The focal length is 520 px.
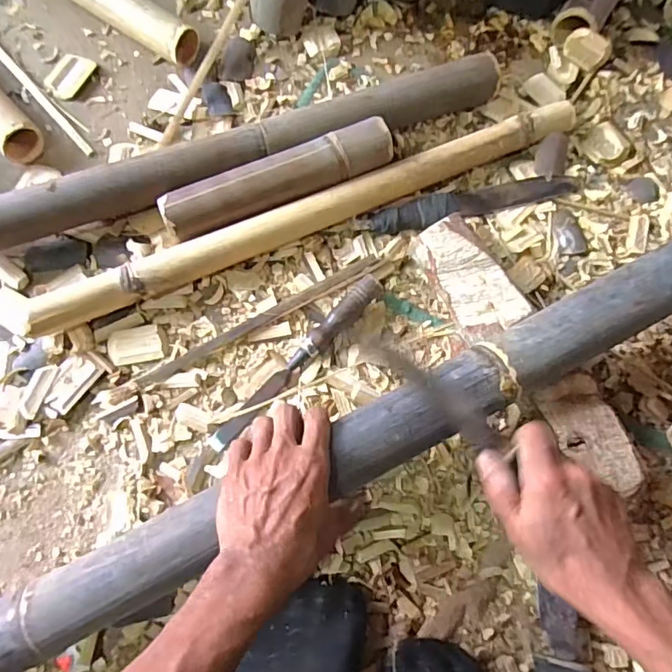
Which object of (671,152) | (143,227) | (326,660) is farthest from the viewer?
(671,152)

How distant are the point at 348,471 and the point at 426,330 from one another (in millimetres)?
199

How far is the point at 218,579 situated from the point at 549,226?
51.0 cm

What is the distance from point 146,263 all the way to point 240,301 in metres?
0.106

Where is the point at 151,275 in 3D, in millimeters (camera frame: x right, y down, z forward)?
(-191, -63, 533)

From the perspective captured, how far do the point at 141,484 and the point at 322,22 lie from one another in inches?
24.47

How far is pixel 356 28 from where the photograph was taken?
0.689m

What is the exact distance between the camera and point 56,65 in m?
0.654

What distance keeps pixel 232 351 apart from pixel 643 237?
1.604 ft

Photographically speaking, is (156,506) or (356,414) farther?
(156,506)

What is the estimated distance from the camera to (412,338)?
0.574 meters

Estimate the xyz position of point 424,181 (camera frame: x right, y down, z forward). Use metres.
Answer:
(0.102, -0.178, 0.595)

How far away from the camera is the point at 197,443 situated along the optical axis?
0.535m

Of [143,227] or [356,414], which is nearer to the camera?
[356,414]

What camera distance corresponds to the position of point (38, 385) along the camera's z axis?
1.735 feet

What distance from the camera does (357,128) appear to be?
56.1 centimetres

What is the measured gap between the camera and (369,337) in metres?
0.570

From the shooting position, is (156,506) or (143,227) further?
(143,227)

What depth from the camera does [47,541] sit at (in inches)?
19.84

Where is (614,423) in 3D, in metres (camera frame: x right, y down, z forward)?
(0.268, 0.084, 0.508)

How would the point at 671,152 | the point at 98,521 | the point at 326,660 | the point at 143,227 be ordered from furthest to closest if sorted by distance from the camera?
the point at 671,152 > the point at 143,227 > the point at 98,521 > the point at 326,660

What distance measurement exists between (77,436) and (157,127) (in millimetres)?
379

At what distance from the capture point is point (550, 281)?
59.2cm
